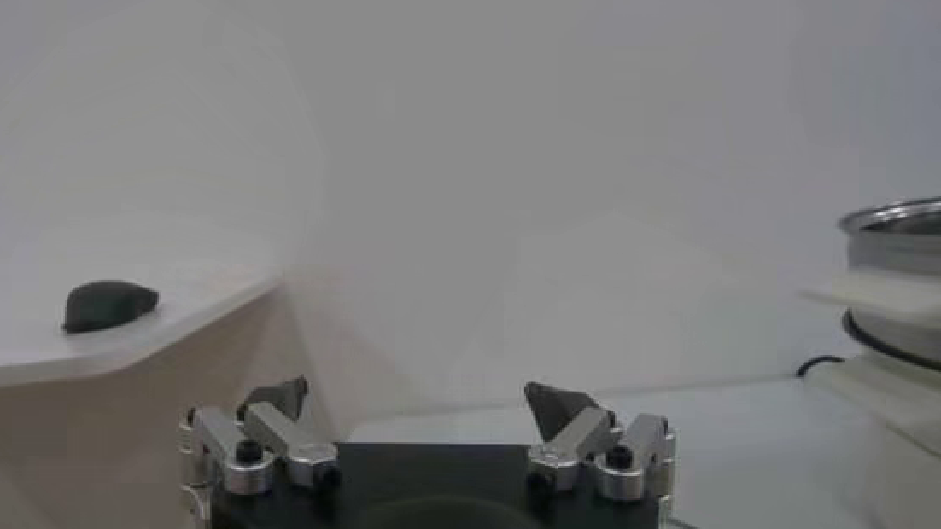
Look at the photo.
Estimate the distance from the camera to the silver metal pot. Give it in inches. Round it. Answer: 13 inches
